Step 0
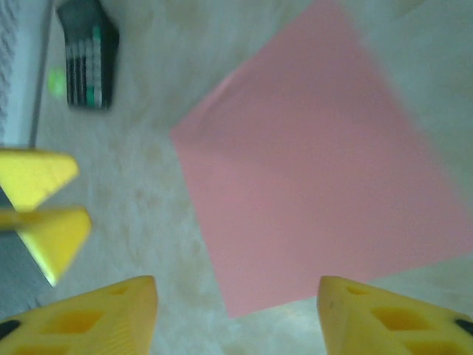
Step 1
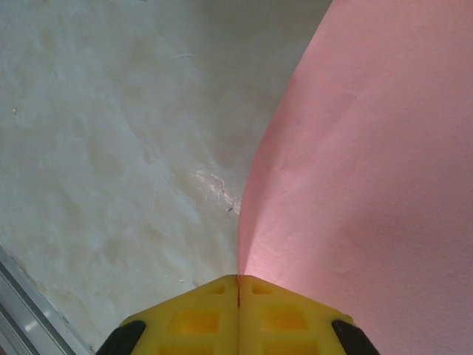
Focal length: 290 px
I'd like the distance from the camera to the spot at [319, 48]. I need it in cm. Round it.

9 centimetres

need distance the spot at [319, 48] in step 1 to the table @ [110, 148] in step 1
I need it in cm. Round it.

10 centimetres

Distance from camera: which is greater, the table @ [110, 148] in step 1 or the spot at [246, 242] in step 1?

The table @ [110, 148] in step 1

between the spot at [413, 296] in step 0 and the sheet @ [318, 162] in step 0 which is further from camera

The sheet @ [318, 162] in step 0

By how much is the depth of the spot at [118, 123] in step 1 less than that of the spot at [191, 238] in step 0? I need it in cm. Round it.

15 centimetres

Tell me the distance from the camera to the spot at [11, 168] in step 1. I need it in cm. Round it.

18 centimetres

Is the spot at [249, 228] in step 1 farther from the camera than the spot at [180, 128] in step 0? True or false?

False

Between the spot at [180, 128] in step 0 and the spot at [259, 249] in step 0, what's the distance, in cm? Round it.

15 centimetres

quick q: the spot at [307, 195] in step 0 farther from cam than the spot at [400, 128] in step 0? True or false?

True

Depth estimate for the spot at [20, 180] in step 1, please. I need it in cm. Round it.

17 centimetres

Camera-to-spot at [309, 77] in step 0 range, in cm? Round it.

22 centimetres

